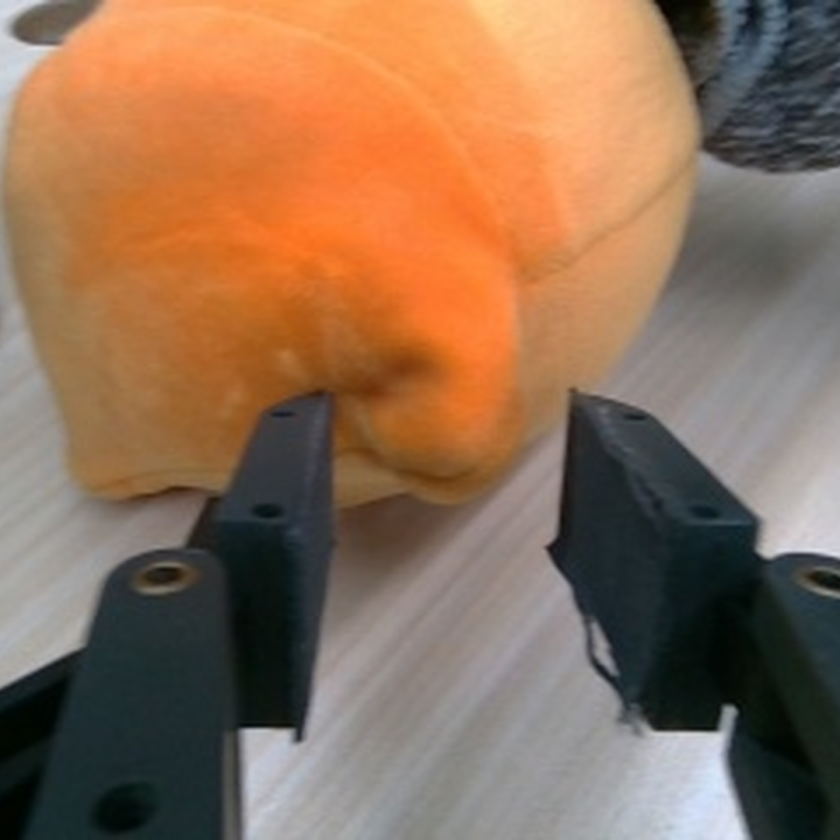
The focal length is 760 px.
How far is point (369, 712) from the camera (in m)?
0.144
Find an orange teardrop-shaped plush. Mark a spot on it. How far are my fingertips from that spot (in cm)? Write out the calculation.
Where the fingertips would meet: pixel (450, 470), depth: about 11.4 cm
Orange teardrop-shaped plush: pixel (344, 194), depth: about 11.7 cm
Ahead = object depth - fingertip depth = 11.7 - 11.4 = 0.3 cm
Right of the fingertips: about -1.6 cm
Down from the fingertips: about -4.2 cm
Total distance = sqrt(ahead^2 + right^2 + down^2) = sqrt(0.3^2 + (-1.6)^2 + (-4.2)^2) = 4.5 cm
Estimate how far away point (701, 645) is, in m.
0.076
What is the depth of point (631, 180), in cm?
12.9
